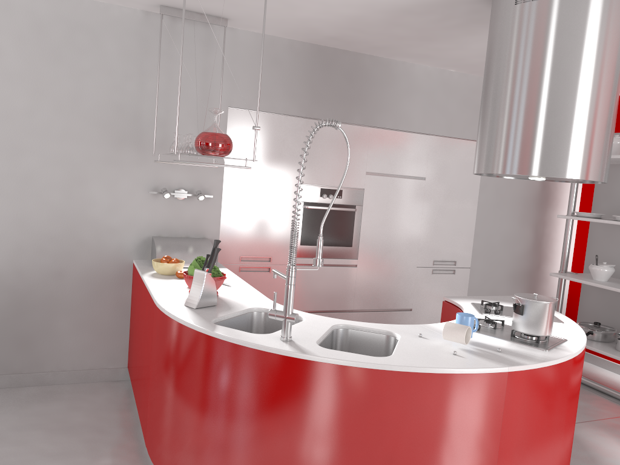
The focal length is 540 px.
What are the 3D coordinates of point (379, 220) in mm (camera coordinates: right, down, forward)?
(591, -106, 4574)

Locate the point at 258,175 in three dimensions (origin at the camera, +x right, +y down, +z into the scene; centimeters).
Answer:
(-39, -44, 411)

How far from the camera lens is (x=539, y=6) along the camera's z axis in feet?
8.08

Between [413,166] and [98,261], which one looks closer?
[98,261]

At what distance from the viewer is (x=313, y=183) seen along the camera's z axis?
14.1ft

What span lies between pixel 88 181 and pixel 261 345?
7.10 ft

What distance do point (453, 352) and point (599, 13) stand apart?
1.65 metres

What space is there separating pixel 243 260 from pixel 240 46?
1.59 m

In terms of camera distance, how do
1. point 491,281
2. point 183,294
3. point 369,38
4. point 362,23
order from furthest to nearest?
point 491,281 > point 369,38 > point 362,23 > point 183,294

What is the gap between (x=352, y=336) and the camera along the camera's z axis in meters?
2.54

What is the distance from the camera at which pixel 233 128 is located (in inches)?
157

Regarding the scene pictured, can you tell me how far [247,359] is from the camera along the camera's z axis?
2148 mm

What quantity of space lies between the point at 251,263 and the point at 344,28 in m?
1.84

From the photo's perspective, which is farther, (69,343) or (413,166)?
(413,166)

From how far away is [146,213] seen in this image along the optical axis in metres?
3.82

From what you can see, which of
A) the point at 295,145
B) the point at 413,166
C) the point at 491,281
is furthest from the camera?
the point at 491,281

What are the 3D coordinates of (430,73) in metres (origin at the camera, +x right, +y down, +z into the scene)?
(1.03, -1.36, 4.60)

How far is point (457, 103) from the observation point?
15.6 feet

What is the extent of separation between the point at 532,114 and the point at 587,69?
0.29 meters

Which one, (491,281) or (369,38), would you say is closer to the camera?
(369,38)

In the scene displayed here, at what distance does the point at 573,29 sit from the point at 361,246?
2472 millimetres

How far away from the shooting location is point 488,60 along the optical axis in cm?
273

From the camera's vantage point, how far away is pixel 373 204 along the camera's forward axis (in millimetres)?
4532
